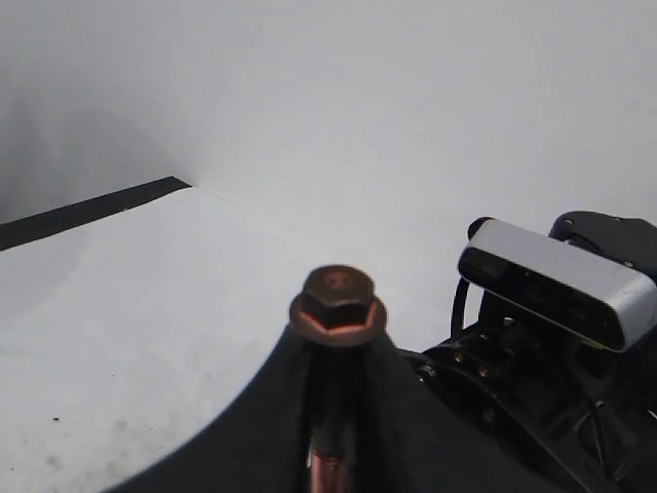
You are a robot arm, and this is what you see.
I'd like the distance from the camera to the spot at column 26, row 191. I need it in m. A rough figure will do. 1.08 metres.
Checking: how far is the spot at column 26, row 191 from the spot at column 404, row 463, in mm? 1206 millimetres.
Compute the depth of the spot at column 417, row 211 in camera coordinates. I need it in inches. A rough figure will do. 29 inches.
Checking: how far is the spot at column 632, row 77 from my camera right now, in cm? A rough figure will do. 57 centimetres.
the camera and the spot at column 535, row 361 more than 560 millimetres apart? No.
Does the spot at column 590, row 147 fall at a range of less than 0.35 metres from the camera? No.
